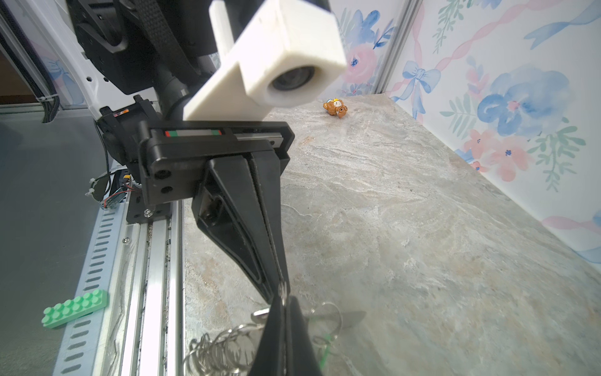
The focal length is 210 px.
- Figure out whether the green toy brick lies left or right of the hand.
[A] right
[B] left
- [B] left
- How far ahead, along the approach direction, is the green toy brick from the gripper fingers?
[A] 3 inches
[B] 4 inches
[C] 7 inches
- [B] 4 inches
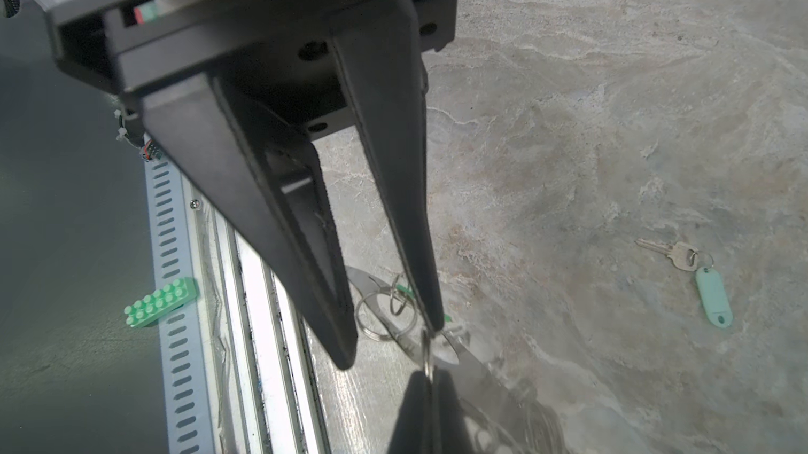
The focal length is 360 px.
- Figure out whether the mint-tagged key at (708, 277) lies left or right of the hand.
[A] left
[B] right
- [B] right
- How far ahead, along the approach direction, is the mint-tagged key at (708, 277) from the gripper fingers?
[A] 22 inches
[B] 8 inches
[C] 13 inches
- [B] 8 inches
